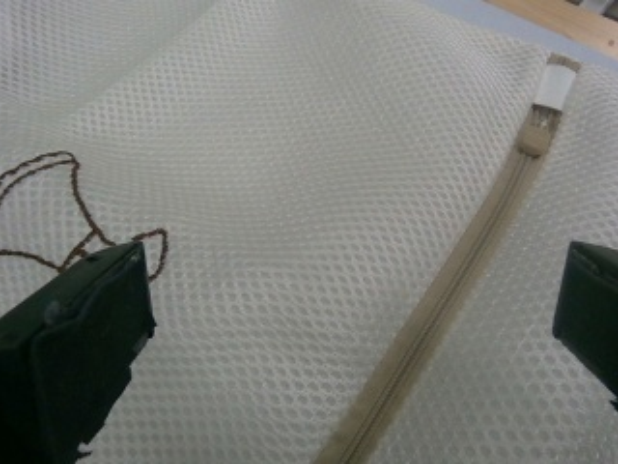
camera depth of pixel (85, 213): 151 mm
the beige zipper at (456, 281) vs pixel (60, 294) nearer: pixel (60, 294)
